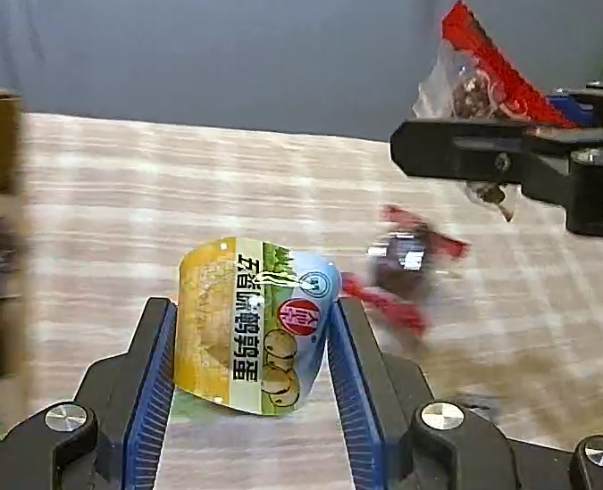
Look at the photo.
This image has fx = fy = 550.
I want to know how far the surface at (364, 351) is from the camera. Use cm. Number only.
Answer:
10.2
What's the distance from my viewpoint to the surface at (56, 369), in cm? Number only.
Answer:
21.7
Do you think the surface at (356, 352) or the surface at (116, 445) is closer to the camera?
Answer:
surface at (116, 445)
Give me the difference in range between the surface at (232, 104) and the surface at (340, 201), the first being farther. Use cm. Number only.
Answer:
47.8
